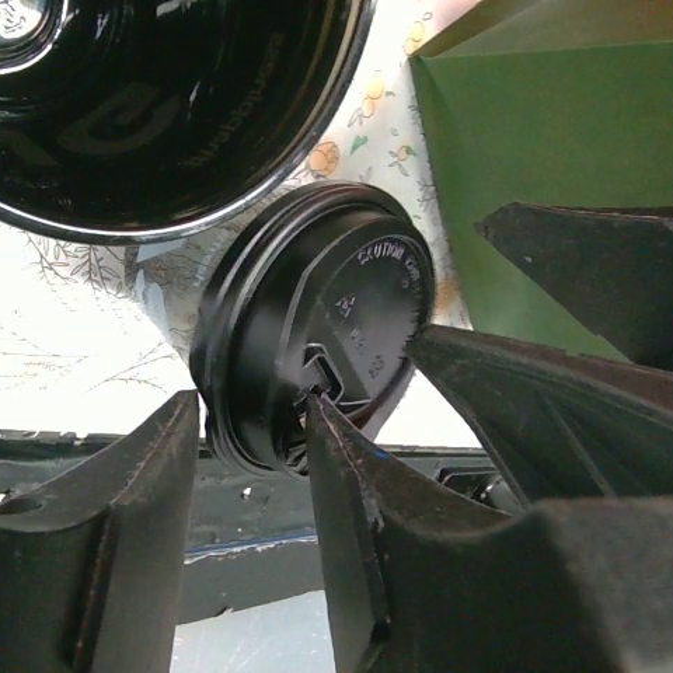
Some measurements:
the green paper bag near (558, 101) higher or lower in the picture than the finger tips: higher
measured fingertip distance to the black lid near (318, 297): 4 centimetres
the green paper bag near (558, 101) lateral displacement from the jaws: 13 centimetres to the right
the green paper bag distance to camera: 23 centimetres
